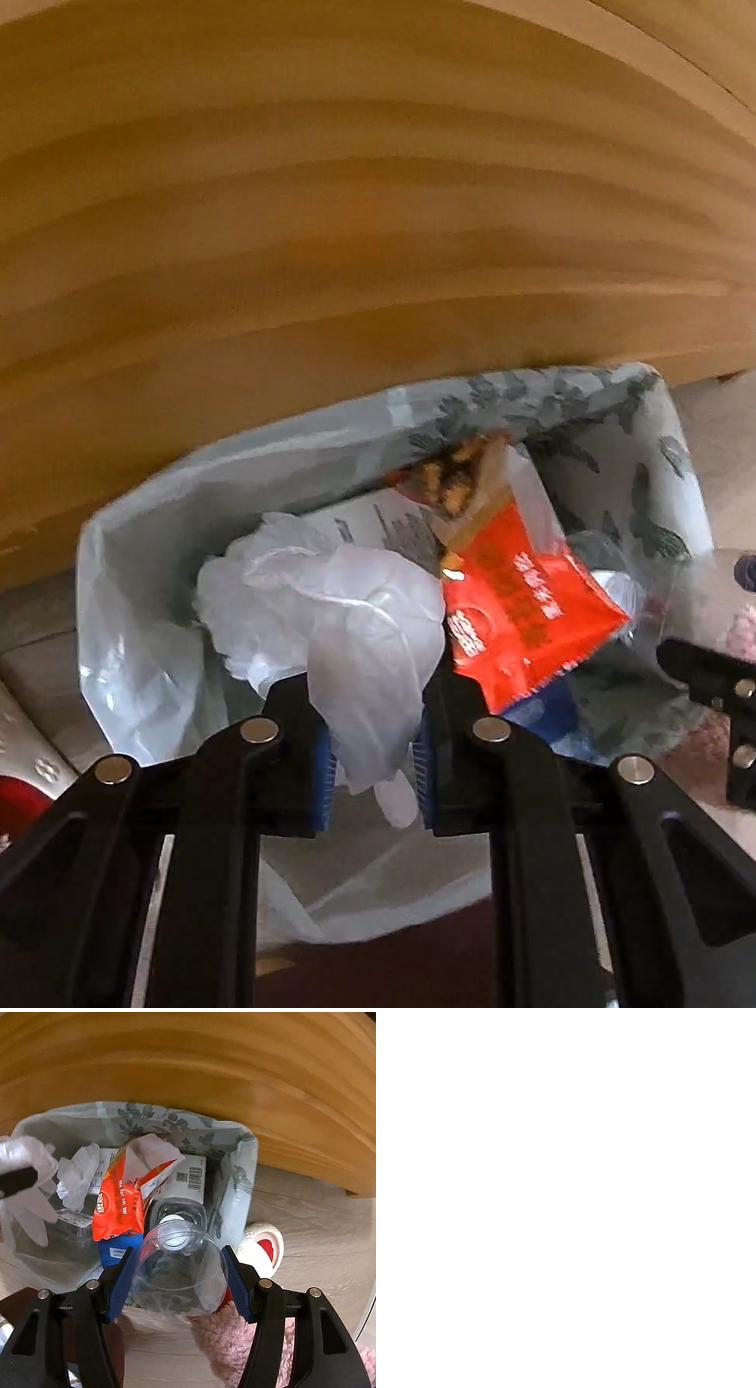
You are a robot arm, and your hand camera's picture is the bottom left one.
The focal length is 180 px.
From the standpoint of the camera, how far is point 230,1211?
151 millimetres

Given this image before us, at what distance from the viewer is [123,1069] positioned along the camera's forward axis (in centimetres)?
9.9

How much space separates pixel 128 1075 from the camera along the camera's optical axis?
0.349ft

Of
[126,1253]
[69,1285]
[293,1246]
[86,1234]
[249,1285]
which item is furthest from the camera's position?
[293,1246]

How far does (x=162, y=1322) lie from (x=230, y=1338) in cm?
21.8

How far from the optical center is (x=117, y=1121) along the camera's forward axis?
16.4 cm

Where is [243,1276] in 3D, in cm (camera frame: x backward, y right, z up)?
(-8.2, 2.9, -3.9)

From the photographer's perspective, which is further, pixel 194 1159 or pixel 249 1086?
pixel 194 1159

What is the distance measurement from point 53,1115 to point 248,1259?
0.352 metres

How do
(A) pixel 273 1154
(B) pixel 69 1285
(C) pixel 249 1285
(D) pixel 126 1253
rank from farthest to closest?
(A) pixel 273 1154 > (B) pixel 69 1285 > (D) pixel 126 1253 > (C) pixel 249 1285

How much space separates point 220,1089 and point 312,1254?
1.484 ft

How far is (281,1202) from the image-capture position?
0.355 metres

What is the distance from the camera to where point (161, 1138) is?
0.178 meters

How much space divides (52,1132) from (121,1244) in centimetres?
17.1

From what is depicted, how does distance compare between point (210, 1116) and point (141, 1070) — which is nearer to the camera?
point (141, 1070)

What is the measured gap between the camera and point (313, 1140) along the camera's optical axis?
0.527 ft

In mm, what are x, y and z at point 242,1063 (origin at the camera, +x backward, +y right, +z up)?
(-86, 36, 89)

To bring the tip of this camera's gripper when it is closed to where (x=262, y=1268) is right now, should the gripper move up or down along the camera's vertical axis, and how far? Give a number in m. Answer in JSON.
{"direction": "down", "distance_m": 0.082}

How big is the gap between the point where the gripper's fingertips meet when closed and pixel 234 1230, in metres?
0.051

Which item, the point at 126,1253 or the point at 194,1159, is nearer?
the point at 126,1253

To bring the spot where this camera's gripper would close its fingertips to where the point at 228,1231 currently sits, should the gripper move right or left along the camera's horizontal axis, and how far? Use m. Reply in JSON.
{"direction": "right", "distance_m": 0.040}

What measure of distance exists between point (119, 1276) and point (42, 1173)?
105 millimetres

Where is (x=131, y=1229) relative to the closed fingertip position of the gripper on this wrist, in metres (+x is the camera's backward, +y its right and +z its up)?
(-0.012, -0.041, 0.015)

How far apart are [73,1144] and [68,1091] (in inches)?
4.57

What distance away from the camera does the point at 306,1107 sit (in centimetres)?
11.1

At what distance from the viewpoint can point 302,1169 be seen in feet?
0.863

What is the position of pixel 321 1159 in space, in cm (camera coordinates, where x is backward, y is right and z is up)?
(-20.3, 19.7, 6.0)
